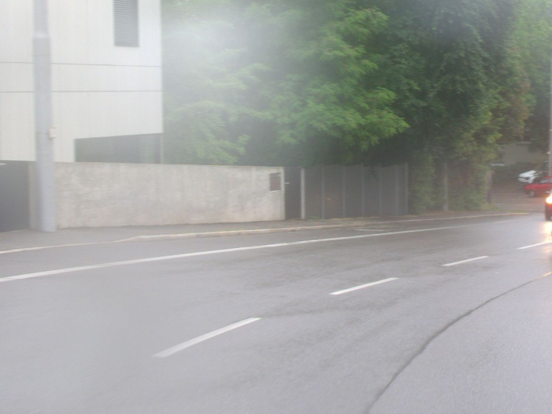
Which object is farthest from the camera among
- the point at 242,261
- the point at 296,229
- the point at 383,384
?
the point at 296,229

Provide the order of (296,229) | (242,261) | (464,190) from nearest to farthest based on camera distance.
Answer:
(242,261) → (296,229) → (464,190)

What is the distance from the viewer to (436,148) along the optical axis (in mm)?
43876

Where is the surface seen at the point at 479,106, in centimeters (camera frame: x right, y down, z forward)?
(654, -321, 4158)

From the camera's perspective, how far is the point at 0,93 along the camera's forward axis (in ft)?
86.8

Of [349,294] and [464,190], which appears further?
[464,190]

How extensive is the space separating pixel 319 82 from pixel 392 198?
7751mm

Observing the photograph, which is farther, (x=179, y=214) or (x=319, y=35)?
(x=319, y=35)

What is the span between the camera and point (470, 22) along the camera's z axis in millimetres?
39420

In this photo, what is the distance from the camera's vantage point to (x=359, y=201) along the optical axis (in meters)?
41.1

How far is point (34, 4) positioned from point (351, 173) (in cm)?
1561

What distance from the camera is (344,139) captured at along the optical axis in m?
40.5

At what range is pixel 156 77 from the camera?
105 feet

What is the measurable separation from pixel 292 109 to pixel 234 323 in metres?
24.1

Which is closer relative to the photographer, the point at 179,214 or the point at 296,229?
the point at 179,214

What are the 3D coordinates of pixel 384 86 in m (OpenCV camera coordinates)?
(3.32, -3.67, 39.45)

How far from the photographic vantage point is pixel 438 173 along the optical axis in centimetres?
4751

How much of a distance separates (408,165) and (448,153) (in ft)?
10.3

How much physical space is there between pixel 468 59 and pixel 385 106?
346 cm

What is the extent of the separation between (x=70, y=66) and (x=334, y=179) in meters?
12.7

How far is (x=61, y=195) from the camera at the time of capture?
24.4 metres

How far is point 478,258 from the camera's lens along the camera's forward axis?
24.3m

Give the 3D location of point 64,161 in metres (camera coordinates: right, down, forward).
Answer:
(-4.05, -0.85, 24.56)
